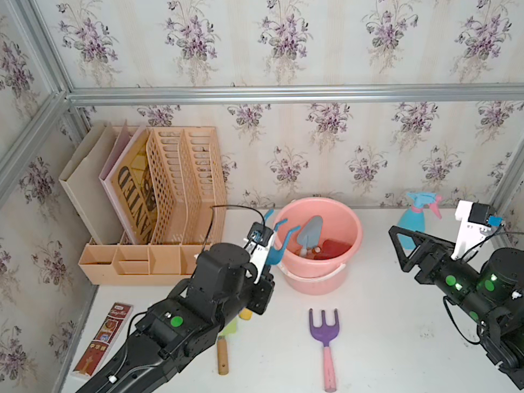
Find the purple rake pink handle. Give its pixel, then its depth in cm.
(326, 332), 95.4 cm
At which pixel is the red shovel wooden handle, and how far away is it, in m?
(330, 248), 0.996 m
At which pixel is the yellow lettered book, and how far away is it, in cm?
(133, 185), 97.1 cm
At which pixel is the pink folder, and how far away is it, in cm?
(124, 142), 95.0 cm
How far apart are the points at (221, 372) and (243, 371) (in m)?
0.051
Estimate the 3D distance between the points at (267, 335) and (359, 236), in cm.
32.3
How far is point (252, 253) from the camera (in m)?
0.610
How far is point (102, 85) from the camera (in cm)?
97.2
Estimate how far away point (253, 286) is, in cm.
63.5
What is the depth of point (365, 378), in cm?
89.1
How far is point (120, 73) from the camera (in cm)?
95.3
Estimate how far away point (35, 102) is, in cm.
87.8
